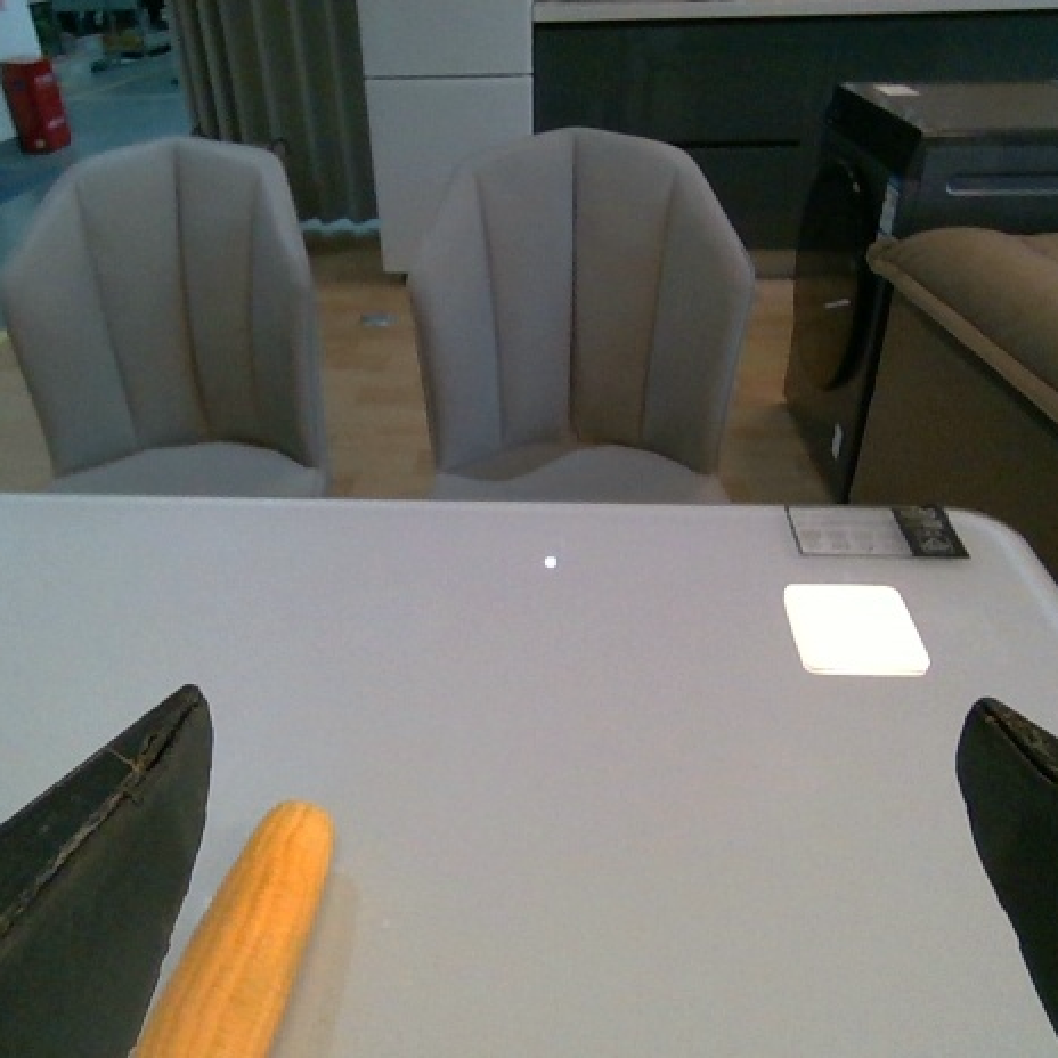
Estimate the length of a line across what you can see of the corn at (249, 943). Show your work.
Actual size ≈ 4.7 cm
Edges: (202, 920), (298, 968)
Apparent size = √((298 - 202)² + (968 - 920)²) = 107 px
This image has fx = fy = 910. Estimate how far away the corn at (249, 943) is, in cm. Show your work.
Depth = focal length × actual size / apparent size = 910 × 4.7 / 107 = 40.0 cm
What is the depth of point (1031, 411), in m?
1.287
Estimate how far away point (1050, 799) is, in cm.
8.5
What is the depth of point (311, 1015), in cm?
41.1
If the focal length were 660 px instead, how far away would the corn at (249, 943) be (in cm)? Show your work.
Depth = focal length × actual size / apparent size = 660 × 4.7 / 107 = 29.0 cm
